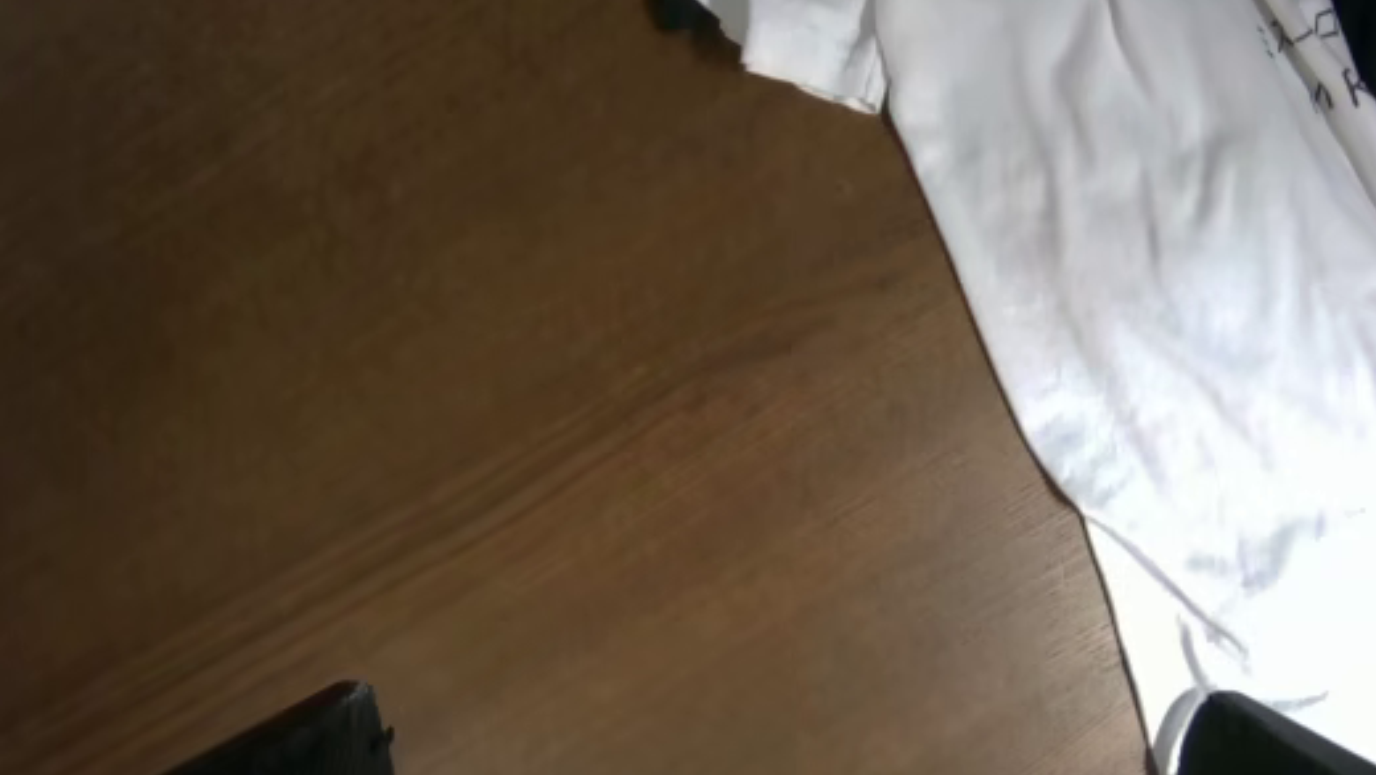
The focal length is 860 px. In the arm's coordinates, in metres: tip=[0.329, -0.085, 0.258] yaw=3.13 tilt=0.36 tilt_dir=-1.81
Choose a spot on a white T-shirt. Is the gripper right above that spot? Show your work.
White T-shirt: pixel (1364, 538)
Spot straight below the gripper: (731, 453)
Gap right in the image ≈ 0.282 m
Gap up in the image ≈ -0.038 m
Image right, in the arm's axes = (cos(yaw), sin(yaw)) = (cos(3.13), sin(3.13)) = (-1.000, 0.012)
Image up, in the arm's axes = (-sin(yaw), cos(yaw)) = (-0.012, -1.000)
Move = gap right × image right + gap up × image up = 0.282 × (-1.000, 0.012) + (-0.038) × (-0.012, -1.000) = (-0.282, 0.041) m
Target = tip + move = (0.329, -0.085) + (-0.282, 0.041) = (0.047, -0.044) m
Distance to move = √((-0.282)² + 0.041²) = 0.285 m
Lined up (within 0.02 m)? 0.285 ≥ 0.02, so no
